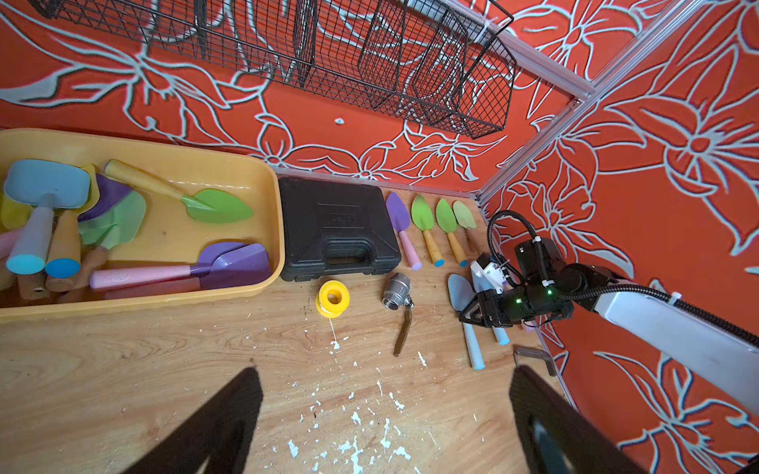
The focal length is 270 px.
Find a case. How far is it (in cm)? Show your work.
Location: (337, 230)
Edges: (284, 229), (392, 227)
Apparent span = sqrt((392 - 284)^2 + (229 - 227)^2) = 108 px
Physical span: about 21.9 cm
Distance from the camera = focal length * physical span / apparent span = 270 * 21.9 / 108 = 54.8 cm
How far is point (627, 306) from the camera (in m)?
0.387
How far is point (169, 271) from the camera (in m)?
0.387
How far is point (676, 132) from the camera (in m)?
0.545
